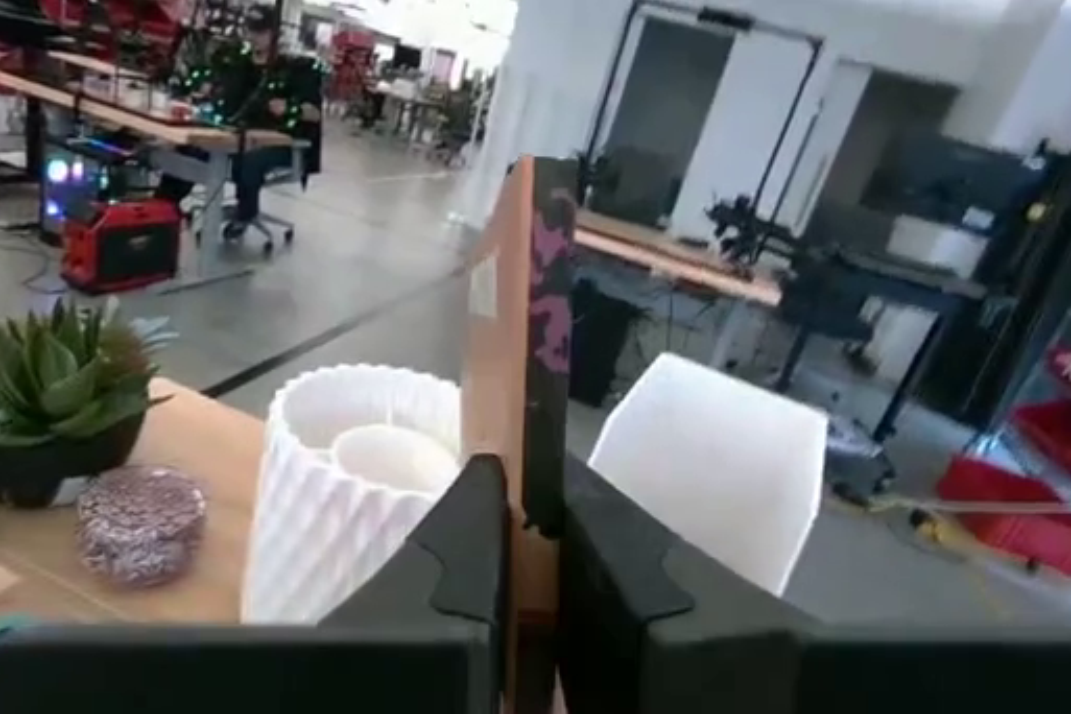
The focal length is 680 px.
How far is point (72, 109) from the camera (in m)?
3.087
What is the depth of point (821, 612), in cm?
221.6
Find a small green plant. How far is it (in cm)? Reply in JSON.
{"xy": [40, 397], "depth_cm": 33.1}
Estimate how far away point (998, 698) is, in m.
0.035
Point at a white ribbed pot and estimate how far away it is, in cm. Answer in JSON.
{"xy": [353, 491], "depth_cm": 25.8}
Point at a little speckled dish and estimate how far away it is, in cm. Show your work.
Position in the image: (138, 520)
Opposite edges: (140, 464), (140, 587)
Size in pixels = 587 − 464 = 123 px
Actual size ≈ 6.4 cm
Depth = focal length × actual size / size in pixels = 680 × 6.4 / 123 = 35.4 cm
